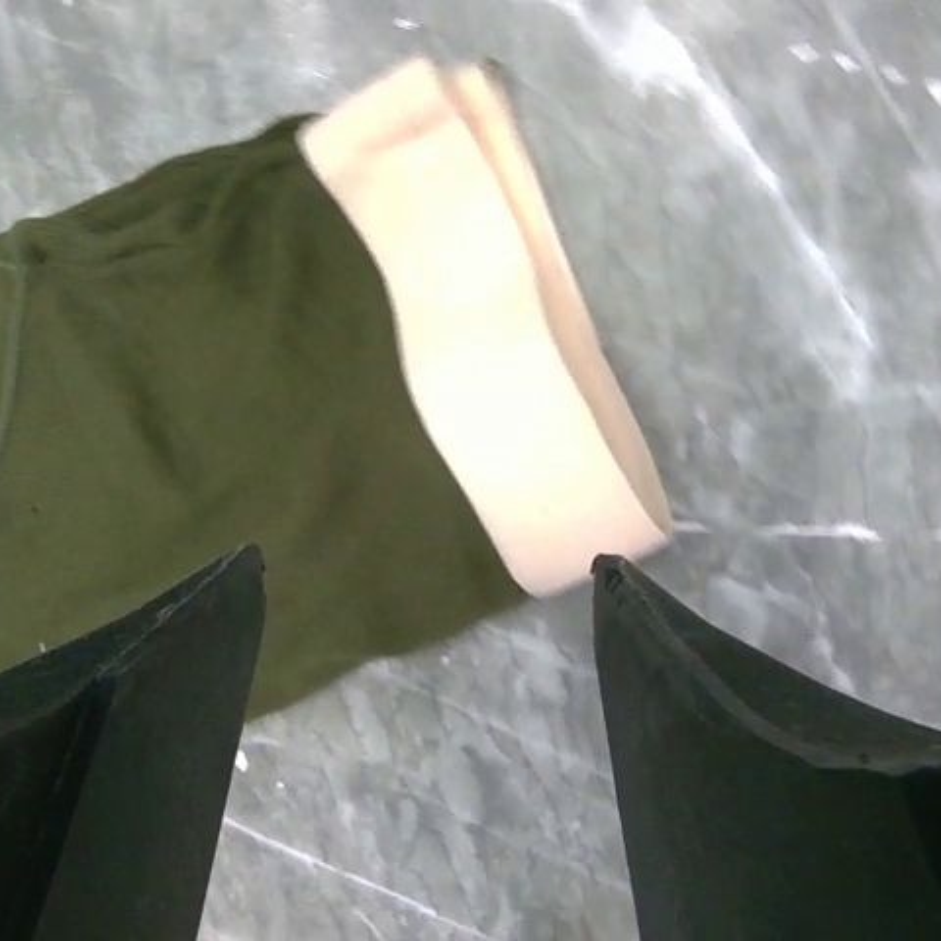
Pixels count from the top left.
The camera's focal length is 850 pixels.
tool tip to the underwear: 4 inches
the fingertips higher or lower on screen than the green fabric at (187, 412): lower
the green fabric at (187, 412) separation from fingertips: 4 inches
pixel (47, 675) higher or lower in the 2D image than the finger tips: lower
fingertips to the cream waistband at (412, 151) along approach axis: 4 inches
